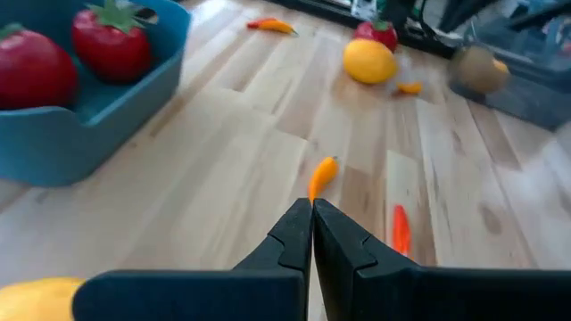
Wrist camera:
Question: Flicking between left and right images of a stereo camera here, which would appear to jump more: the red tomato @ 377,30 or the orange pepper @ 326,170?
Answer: The orange pepper

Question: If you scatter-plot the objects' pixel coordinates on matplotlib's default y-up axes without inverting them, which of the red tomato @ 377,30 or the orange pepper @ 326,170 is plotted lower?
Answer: The red tomato

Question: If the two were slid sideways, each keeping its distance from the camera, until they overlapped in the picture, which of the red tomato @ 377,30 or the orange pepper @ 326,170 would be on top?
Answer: The orange pepper

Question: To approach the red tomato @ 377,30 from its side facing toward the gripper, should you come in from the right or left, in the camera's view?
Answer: Left

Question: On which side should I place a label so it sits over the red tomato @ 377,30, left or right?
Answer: Right

